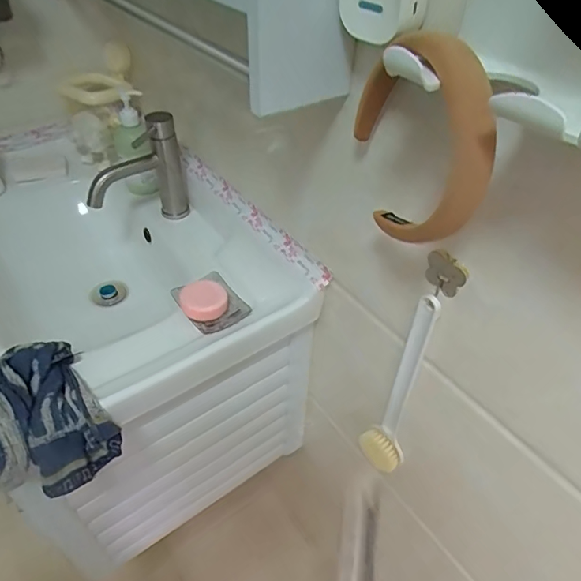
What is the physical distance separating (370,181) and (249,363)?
32.3 cm

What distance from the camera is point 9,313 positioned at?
113.5cm

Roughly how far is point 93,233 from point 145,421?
1.729 ft

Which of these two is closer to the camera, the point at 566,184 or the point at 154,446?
the point at 566,184

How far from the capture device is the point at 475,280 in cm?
43.1

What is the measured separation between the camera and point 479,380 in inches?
19.13

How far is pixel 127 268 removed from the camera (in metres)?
1.090

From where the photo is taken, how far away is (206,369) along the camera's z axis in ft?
1.931

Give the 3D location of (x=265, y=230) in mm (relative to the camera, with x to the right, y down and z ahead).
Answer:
(-39, -95, 726)

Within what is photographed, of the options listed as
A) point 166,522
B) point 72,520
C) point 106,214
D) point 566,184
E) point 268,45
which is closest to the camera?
point 566,184

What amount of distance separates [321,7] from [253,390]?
533 mm

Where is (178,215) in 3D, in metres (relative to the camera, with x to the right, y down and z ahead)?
(-0.212, -0.141, 0.874)

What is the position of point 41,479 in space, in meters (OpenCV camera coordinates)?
(-0.257, 0.195, 0.476)

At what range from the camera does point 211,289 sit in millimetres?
669

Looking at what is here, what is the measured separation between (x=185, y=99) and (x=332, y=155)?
0.536m

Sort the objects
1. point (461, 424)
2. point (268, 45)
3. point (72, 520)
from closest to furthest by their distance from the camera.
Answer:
point (268, 45), point (461, 424), point (72, 520)

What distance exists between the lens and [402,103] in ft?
1.364

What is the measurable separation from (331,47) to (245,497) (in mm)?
1084

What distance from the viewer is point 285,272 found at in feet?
2.222

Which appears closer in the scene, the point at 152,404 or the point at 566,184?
the point at 566,184

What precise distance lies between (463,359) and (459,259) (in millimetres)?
118

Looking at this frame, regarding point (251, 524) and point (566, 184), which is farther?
point (251, 524)

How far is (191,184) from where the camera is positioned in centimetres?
84.5
